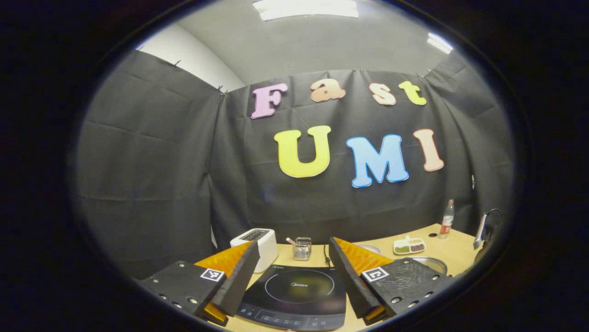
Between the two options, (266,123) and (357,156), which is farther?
(266,123)

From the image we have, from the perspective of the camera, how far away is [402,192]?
723 mm

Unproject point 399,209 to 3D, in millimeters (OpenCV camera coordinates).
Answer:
(650, 287, 708)

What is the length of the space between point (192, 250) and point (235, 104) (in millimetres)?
1299

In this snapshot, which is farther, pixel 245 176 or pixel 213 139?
pixel 213 139

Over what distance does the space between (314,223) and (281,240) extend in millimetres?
248

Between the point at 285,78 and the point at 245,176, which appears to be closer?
the point at 245,176

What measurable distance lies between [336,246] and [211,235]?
107.8cm

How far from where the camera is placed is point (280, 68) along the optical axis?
86.09 inches

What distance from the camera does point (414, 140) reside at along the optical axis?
2.494 ft

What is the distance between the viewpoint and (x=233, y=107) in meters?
1.09

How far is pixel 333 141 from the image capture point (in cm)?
88.2

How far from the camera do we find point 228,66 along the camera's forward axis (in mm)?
2014

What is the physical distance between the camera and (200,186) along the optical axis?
84.8cm

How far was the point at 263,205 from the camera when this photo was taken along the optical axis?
888 mm

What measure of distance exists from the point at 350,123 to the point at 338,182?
1.471 feet

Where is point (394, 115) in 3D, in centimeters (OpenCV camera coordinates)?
(74.1, -44.8, 83.2)
